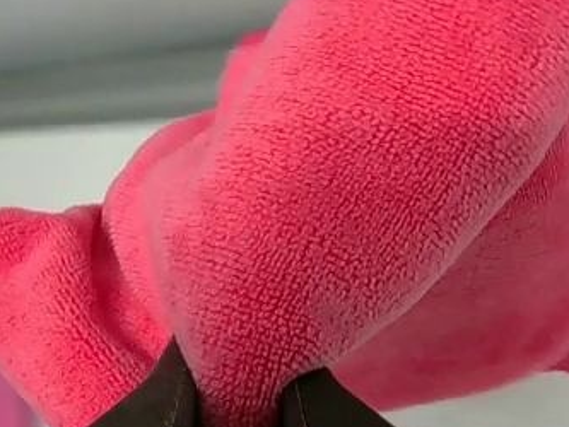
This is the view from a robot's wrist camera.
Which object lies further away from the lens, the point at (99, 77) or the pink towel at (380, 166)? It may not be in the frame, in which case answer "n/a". The point at (99, 77).
